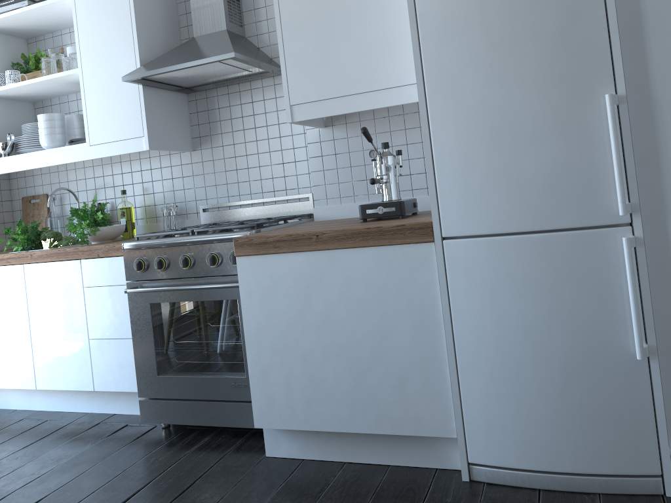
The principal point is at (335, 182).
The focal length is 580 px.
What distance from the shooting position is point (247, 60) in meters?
2.68

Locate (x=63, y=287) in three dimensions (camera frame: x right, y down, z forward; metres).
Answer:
(-1.41, 0.54, 2.99)

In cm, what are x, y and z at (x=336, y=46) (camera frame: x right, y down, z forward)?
(0, -57, 240)

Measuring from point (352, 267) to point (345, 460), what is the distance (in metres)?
0.75

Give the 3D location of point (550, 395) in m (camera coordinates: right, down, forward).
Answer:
(0.67, 0.66, 1.80)

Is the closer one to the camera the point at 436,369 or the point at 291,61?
the point at 436,369

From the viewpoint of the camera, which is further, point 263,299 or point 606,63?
point 263,299

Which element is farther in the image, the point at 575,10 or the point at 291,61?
the point at 291,61

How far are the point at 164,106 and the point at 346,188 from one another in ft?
3.61

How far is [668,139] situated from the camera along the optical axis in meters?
1.75

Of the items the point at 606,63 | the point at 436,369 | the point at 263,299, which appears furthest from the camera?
the point at 263,299

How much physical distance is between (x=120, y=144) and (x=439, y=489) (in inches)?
86.2

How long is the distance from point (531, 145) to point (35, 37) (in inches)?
128

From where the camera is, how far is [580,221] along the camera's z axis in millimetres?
1766

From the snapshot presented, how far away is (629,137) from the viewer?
1727 millimetres

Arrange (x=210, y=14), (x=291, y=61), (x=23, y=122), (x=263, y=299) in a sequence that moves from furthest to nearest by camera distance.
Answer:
(x=23, y=122) → (x=210, y=14) → (x=291, y=61) → (x=263, y=299)

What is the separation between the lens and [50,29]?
358 cm

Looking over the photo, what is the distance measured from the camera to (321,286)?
211 cm

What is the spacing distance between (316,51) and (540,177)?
1094 mm

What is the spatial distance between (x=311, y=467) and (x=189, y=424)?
68 centimetres

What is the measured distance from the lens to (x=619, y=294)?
5.71ft

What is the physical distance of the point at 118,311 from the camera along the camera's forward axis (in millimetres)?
2866

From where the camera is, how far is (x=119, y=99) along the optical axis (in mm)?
2990
